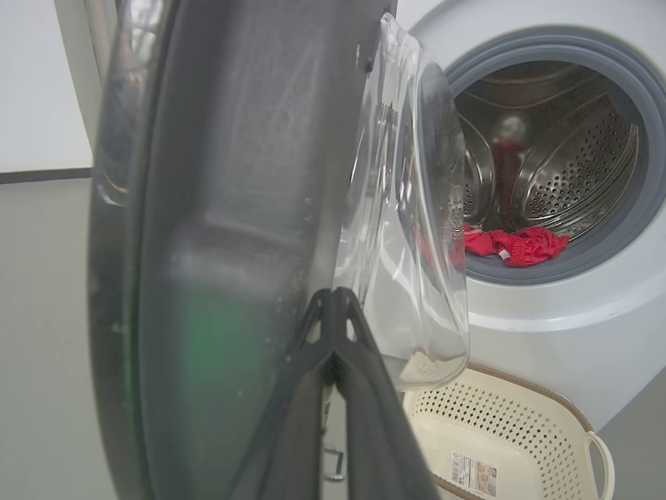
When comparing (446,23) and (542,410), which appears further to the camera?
(542,410)

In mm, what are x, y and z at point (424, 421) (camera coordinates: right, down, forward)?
(168, 315, 621)

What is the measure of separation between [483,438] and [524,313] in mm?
251

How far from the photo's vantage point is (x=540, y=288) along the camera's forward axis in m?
0.502

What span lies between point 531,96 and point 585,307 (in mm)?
411

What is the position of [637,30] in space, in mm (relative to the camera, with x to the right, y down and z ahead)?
(311, -225, 320)

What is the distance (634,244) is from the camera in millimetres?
424

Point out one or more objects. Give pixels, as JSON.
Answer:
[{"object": "door", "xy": [223, 209]}]

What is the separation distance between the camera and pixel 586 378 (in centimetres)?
52.3

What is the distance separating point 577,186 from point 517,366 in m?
0.399

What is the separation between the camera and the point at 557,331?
50.3 centimetres

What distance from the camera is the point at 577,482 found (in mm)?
481

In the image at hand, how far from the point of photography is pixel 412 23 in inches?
15.04

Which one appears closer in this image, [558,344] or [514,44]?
[514,44]

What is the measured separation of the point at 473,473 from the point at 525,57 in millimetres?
617

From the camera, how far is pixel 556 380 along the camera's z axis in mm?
544

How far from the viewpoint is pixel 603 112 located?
0.593 metres
